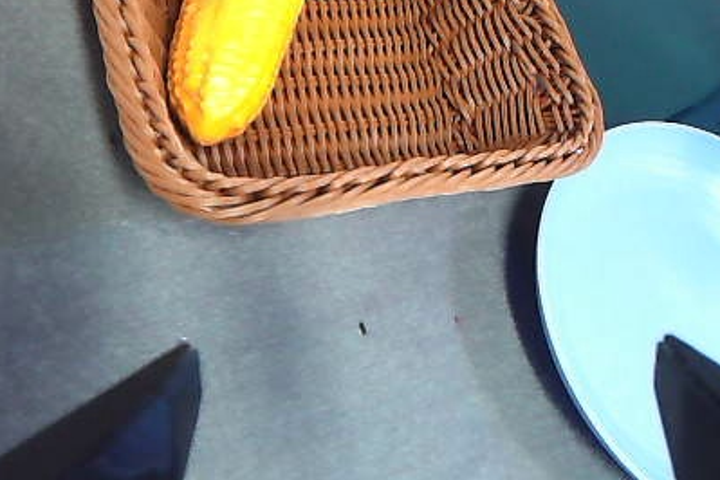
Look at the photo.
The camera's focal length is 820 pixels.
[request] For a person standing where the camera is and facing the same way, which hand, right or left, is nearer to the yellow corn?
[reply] left
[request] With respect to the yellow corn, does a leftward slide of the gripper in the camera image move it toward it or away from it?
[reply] toward it
